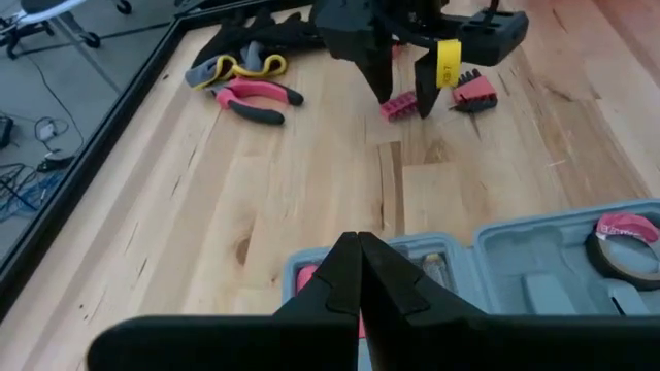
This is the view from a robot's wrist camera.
Point (468, 240) sits 10 in from the camera.
Weighing point (142, 88) against point (319, 94) for camera distance, the nearer is point (319, 94).
Point (371, 259) and point (174, 114) sit about 17 in from each other.
The distance from point (319, 94) to point (142, 88) is 11 in.
From the viewpoint of this photo, point (174, 114) is 17 in away.
From the camera's viewpoint, the farther of point (371, 259) and point (473, 195) is point (473, 195).
Point (617, 246) sits 8 in from the camera.
